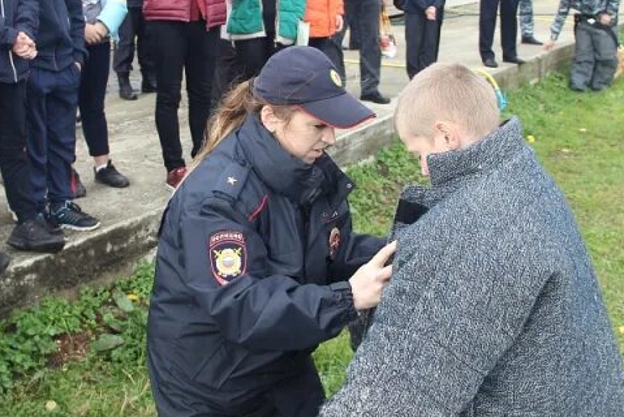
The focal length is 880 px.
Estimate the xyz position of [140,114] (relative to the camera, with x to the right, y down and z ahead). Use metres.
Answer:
(-1.48, -0.82, 7.58)

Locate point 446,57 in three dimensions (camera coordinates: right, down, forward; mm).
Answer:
(1644, -1846, 10818)

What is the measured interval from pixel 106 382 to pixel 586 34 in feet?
27.5

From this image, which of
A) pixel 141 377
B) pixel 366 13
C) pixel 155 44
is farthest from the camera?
pixel 366 13

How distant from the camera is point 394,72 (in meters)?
9.98

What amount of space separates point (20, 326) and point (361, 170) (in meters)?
3.32

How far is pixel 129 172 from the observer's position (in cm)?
573

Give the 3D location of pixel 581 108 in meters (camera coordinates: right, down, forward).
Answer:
(2.98, -1.11, 9.82)

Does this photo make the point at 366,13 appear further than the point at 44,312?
Yes

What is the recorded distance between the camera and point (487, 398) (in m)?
1.90

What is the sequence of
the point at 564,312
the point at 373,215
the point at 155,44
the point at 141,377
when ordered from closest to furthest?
the point at 564,312 → the point at 141,377 → the point at 155,44 → the point at 373,215

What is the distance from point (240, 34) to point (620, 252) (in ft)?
9.57

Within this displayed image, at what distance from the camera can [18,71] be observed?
13.8ft

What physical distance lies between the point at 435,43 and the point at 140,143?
11.2ft

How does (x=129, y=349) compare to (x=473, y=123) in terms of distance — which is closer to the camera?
(x=473, y=123)

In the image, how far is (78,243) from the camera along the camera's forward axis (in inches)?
176

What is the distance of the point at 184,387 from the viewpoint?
7.87 ft

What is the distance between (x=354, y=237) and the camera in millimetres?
2686

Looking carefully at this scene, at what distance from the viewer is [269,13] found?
6.39 meters

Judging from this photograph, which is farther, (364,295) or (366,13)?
(366,13)

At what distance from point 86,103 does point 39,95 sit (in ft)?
2.65

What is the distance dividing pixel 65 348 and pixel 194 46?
2110 mm

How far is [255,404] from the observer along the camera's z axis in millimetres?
2484
